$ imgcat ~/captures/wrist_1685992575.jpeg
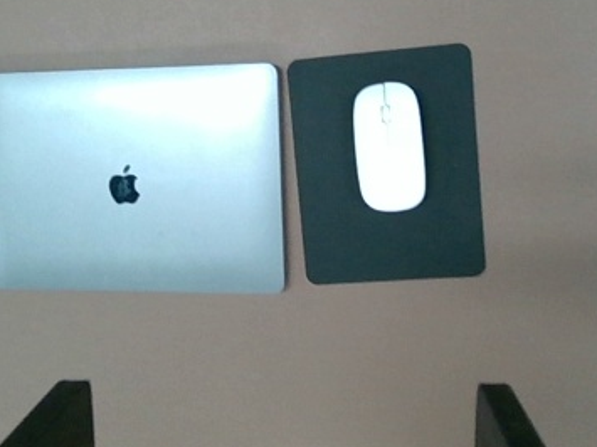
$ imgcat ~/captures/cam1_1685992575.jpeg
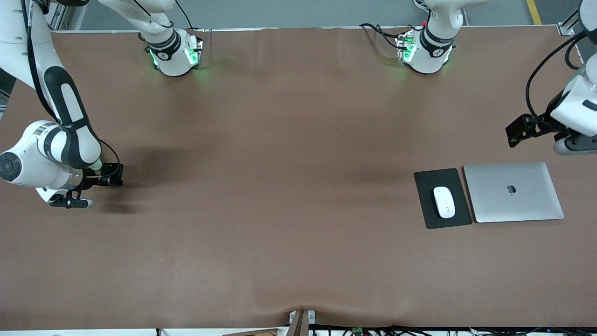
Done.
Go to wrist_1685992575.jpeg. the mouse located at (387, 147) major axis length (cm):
11.6
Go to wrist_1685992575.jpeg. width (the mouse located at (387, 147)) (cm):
5.9
